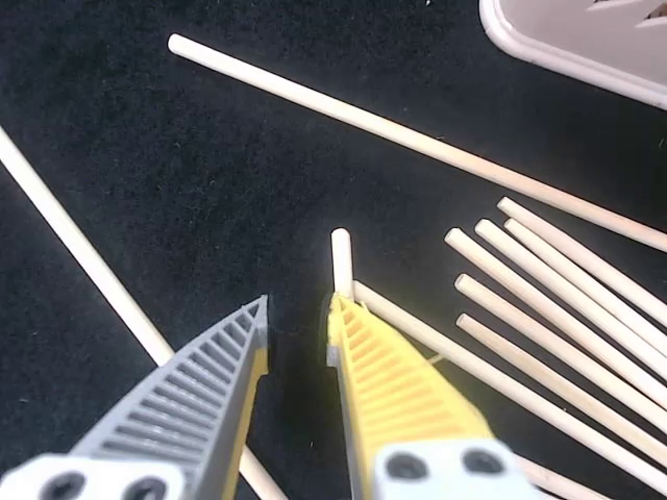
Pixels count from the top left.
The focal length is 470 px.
Operator: how far between the point at (207, 465) and the point at (538, 124)
(in inches) Number only.
Robot: 5.9
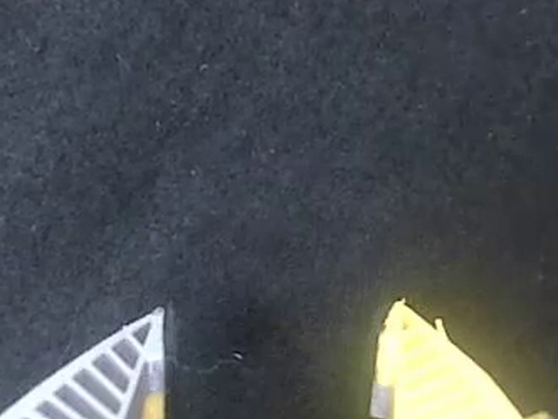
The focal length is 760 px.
Operator: how far between the point at (405, 7) and the point at (32, 334)
(in inches) Number only.
Robot: 3.9
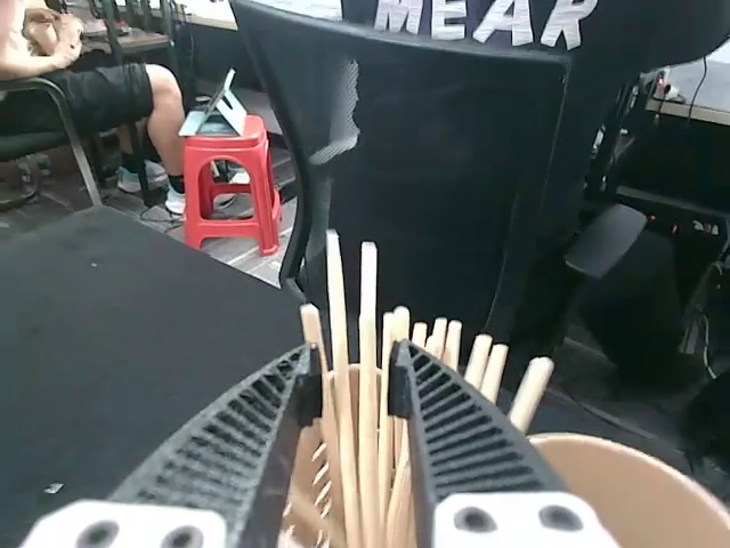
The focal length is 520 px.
Operator: how far between the point at (102, 89) and the point at (438, 178)
(in inches) Number only.
Robot: 54.7
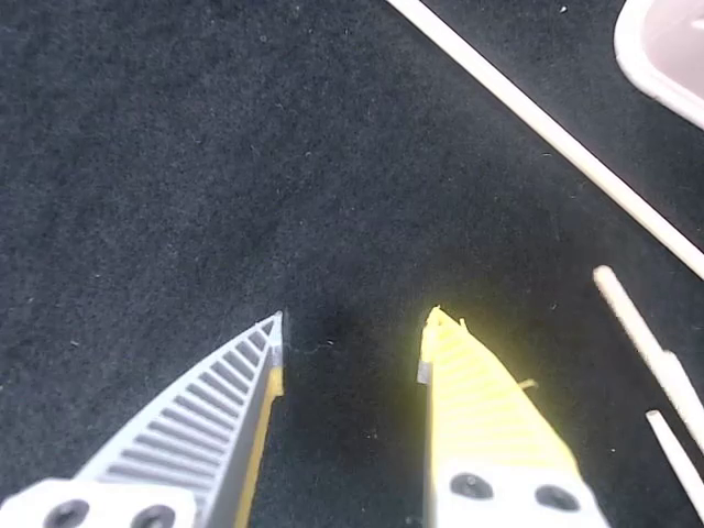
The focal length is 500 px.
Operator: how far between the point at (590, 89) and the point at (449, 54)
(in inches) Number only.
Robot: 1.9
